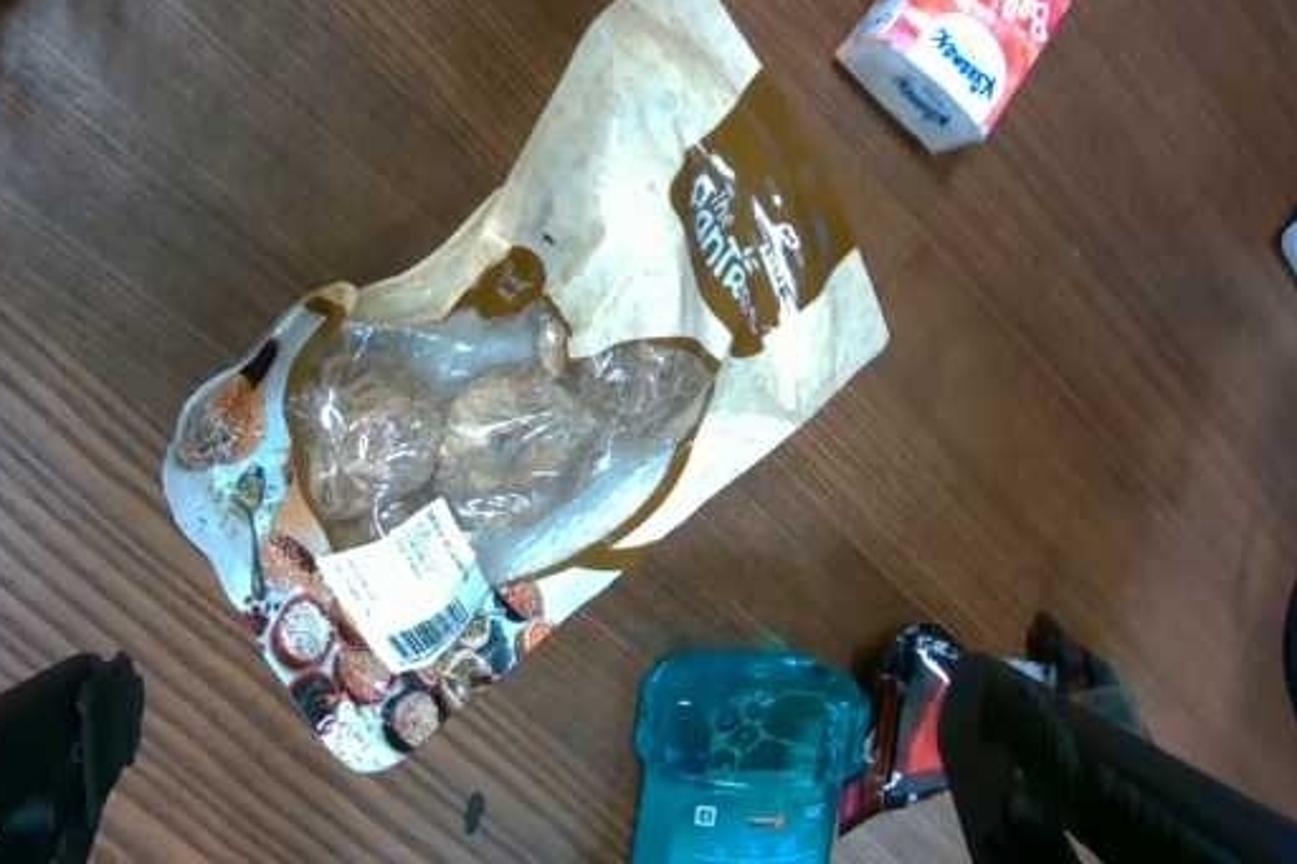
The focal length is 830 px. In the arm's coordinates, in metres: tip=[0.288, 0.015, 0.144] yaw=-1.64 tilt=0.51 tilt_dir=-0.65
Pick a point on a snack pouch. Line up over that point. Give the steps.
Snack pouch: pixel (510, 434)
Spot straight below the gripper: (389, 522)
Offset right in the image ≈ 0.031 m
Offset up in the image ≈ 0.023 m
Image right, in the arm's axes = (cos(yaw), sin(yaw)) = (cos(-1.64), sin(-1.64)) = (-0.069, -0.998)
Image up, in the arm's axes = (-sin(yaw), cos(yaw)) = (0.998, -0.069)
Move = offset right × image right + offset up × image up = 0.031 × (-0.069, -0.998) + 0.023 × (0.998, -0.069) = (0.021, -0.033) m
Target = tip + move = (0.288, 0.015) + (0.021, -0.033) = (0.309, -0.018) m
Distance to move = √(0.021² + (-0.033)²) = 0.039 m
Lined up before the move (within 0.02 m)? 0.039 ≥ 0.02, so no
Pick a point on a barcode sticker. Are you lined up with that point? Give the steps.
Barcode sticker: pixel (419, 594)
Spot straight below the gripper: (389, 522)
Offset right in the image ≈ 0.010 m
Offset up in the image ≈ -0.021 m
Image right, in the arm's axes = (cos(yaw), sin(yaw)) = (cos(-1.64), sin(-1.64)) = (-0.069, -0.998)
Image up, in the arm's axes = (-sin(yaw), cos(yaw)) = (0.998, -0.069)
Move = offset right × image right + offset up × image up = 0.010 × (-0.069, -0.998) + (-0.021) × (0.998, -0.069) = (-0.022, -0.009) m
Target = tip + move = (0.288, 0.015) + (-0.022, -0.009) = (0.266, 0.006) m
Distance to move = √((-0.022)² + (-0.009)²) = 0.024 m
Lined up (within 0.02 m)? 0.024 ≥ 0.02, so no
